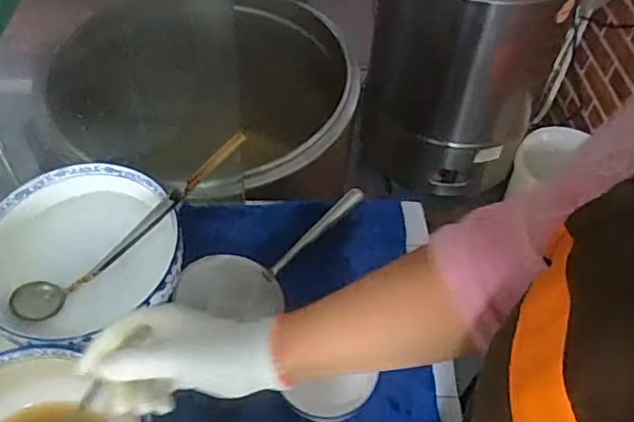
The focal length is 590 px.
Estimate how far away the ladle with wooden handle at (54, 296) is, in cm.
69.1
